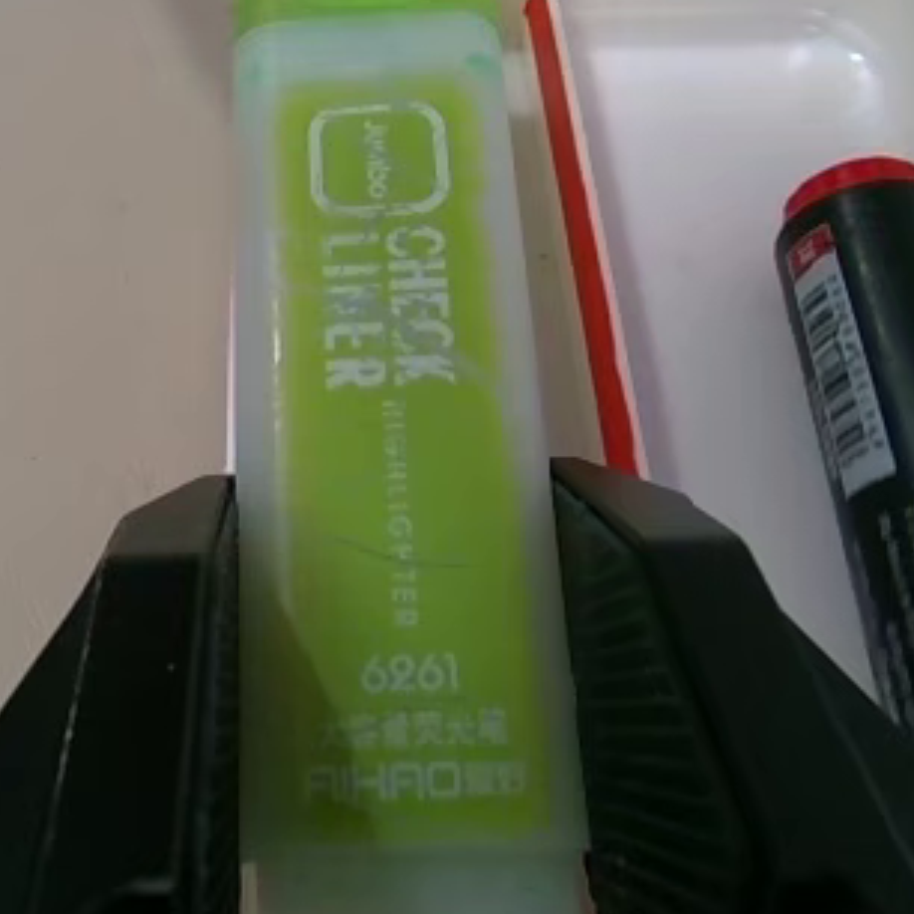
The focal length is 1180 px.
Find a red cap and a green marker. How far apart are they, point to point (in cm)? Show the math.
Red cap: pixel (879, 168), depth: about 13.9 cm
Green marker: pixel (413, 790), depth: about 8.0 cm
Gap in the image plane: about 8.2 cm
Depth gap = 13.9 - 8.0 = 5.9 cm
Distance = sqrt(gap in the image plane^2 + depth gap^2) = sqrt(8.2^2 + 5.9^2) = 10.1 cm
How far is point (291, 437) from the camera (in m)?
0.090
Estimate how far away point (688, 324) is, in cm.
15.1
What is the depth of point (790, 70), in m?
0.171
